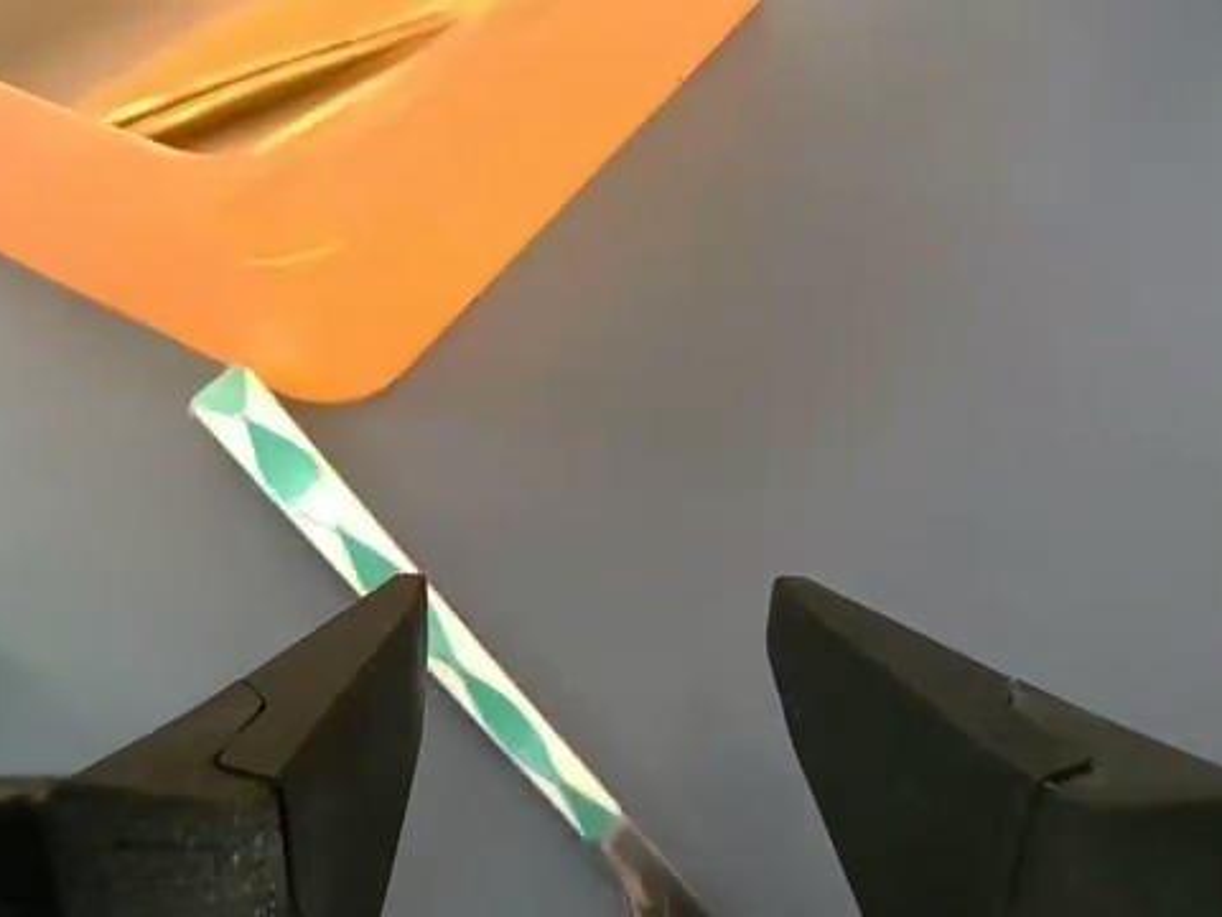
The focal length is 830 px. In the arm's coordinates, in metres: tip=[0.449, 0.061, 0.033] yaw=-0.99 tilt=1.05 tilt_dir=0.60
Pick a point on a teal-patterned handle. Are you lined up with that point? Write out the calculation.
Teal-patterned handle: at (240, 411)
Spot straight below the gripper: (595, 714)
Error right in the picture ≈ -0.068 m
Error up in the picture ≈ 0.059 m
Picture right, in the arm's axes = (cos(yaw), sin(yaw)) = (cos(-0.99), sin(-0.99)) = (0.549, -0.836)
Picture up, in the arm's axes = (-sin(yaw), cos(yaw)) = (0.836, 0.549)
Move = error right × picture right + error up × picture up = -0.068 × (0.549, -0.836) + 0.059 × (0.836, 0.549) = (0.012, 0.089) m
Target = tip + move = (0.449, 0.061) + (0.012, 0.089) = (0.461, 0.150) m
Distance to move = √(0.012² + 0.089²) = 0.090 m
Lined up (within 0.02 m)? 0.090 ≥ 0.02, so no
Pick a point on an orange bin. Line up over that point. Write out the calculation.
Orange bin: at (296, 243)
Spot straight below the gripper: (595, 714)
Error right in the picture ≈ -0.049 m
Error up in the picture ≈ 0.064 m
Picture right, in the arm's axes = (cos(yaw), sin(yaw)) = (cos(-0.99), sin(-0.99)) = (0.549, -0.836)
Picture up, in the arm's axes = (-sin(yaw), cos(yaw)) = (0.836, 0.549)
Move = error right × picture right + error up × picture up = -0.049 × (0.549, -0.836) + 0.064 × (0.836, 0.549) = (0.027, 0.076) m
Target = tip + move = (0.449, 0.061) + (0.027, 0.076) = (0.476, 0.137) m
Distance to move = √(0.027² + 0.076²) = 0.081 m
Lined up before moving (within 0.02 m)? 0.081 ≥ 0.02, so no
